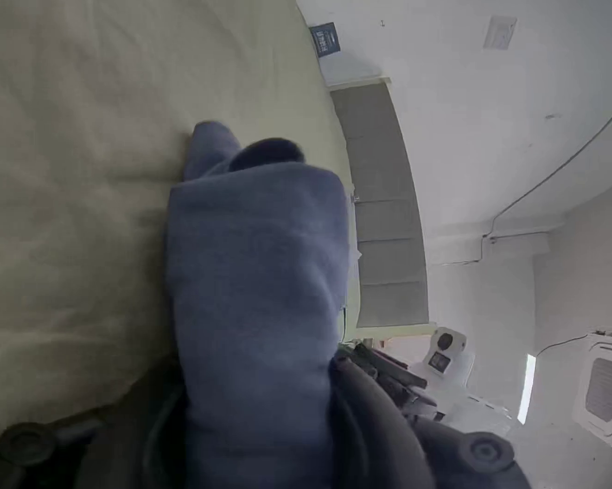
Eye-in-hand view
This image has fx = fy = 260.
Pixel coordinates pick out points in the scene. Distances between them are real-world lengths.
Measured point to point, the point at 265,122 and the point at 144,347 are 18.3 cm apart.
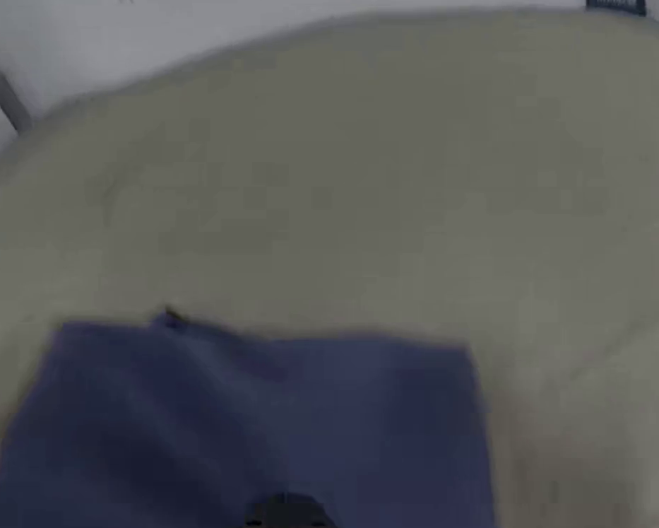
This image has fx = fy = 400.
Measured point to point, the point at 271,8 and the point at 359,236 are 94.5 cm apart.
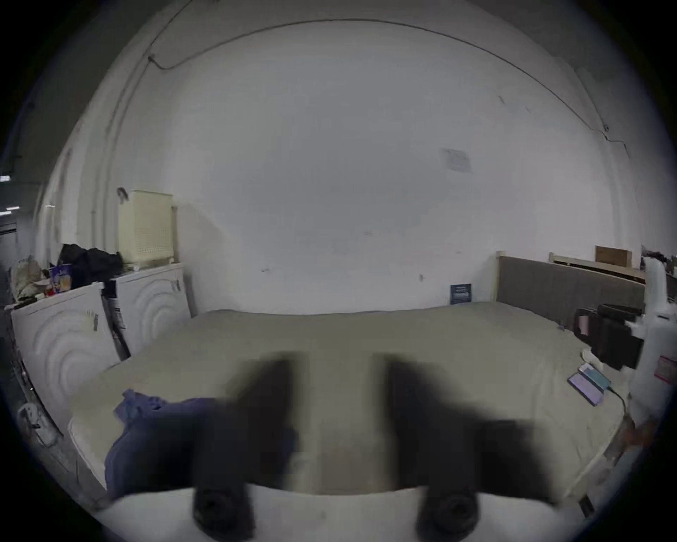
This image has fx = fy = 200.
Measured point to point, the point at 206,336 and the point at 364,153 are 133.1 cm apart.
